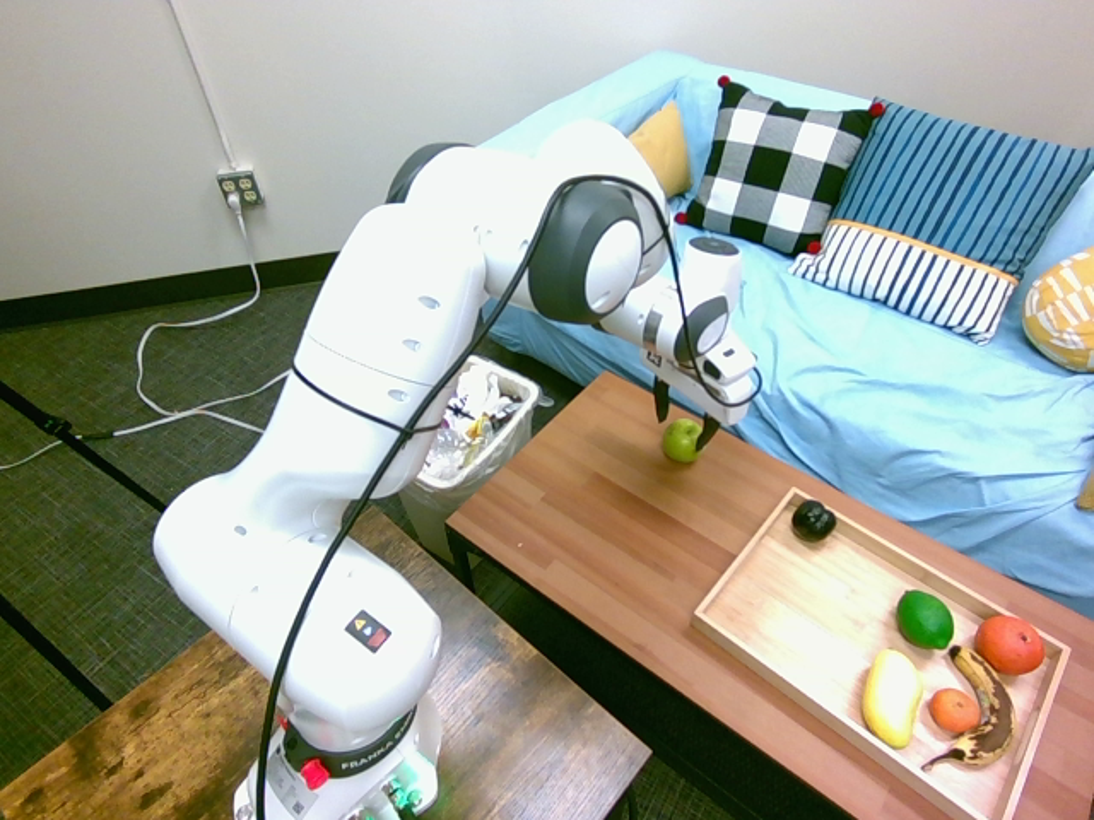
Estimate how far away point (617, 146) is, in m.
0.562
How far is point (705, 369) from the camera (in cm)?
95.8
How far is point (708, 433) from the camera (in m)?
1.054
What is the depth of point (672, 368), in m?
1.046
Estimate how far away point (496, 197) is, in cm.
49.9
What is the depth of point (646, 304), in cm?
86.3
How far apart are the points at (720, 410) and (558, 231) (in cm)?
58.5
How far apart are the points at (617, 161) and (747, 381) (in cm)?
49.4
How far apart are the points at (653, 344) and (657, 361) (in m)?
0.202
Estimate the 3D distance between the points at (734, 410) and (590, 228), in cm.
56.9
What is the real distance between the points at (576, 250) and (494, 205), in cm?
7.6
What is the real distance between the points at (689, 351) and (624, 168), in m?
0.344
